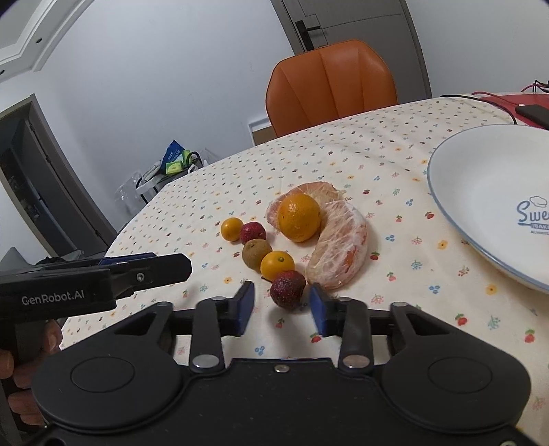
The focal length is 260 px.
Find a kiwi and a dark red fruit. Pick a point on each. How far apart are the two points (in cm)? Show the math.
Kiwi: pixel (256, 248), depth ≈ 20.0 cm
Dark red fruit: pixel (288, 285), depth ≈ 16.1 cm
Gap in the image plane ≈ 3.2 cm
Depth gap = 20.0 - 16.1 = 3.9 cm
Distance = √(gap in the image plane² + depth gap²) = √(3.2² + 3.9²) = 5.0 cm
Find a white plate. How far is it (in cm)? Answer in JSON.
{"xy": [489, 174], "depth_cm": 17.0}
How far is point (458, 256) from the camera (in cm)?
13.8
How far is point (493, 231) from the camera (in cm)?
13.5
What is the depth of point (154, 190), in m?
2.061
